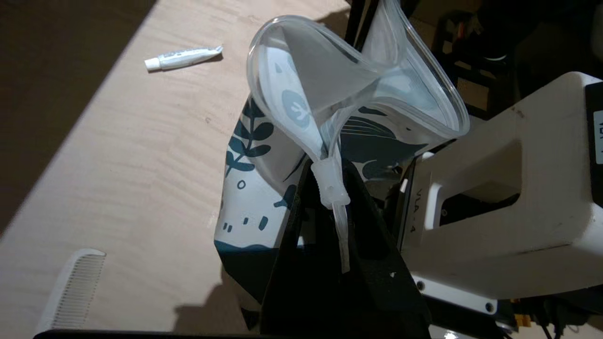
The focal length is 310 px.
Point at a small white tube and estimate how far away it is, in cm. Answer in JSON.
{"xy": [176, 59], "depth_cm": 28.4}
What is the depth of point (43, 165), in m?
0.241
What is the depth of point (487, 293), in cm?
36.5
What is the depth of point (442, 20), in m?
0.537
